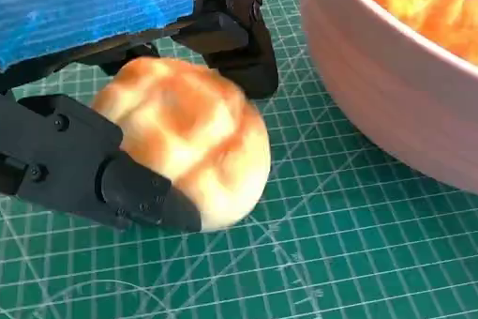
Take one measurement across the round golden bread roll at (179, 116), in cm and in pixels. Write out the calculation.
Physical size ≈ 7.3 cm
Endpoints: (128, 62), (258, 200)
Size in pixels = √((258 − 128)² + (200 − 62)²) = 190 px
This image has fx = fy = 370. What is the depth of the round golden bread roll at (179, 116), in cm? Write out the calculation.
Distance = focal length × physical size ÷ size in pixels = 370 × 7.3 ÷ 190 = 14.2 cm
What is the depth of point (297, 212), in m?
0.166
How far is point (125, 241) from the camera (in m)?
0.157
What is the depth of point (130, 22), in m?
0.070
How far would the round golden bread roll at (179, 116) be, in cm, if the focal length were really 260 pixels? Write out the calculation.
Distance = focal length × physical size ÷ size in pixels = 260 × 7.3 ÷ 190 = 10.0 cm
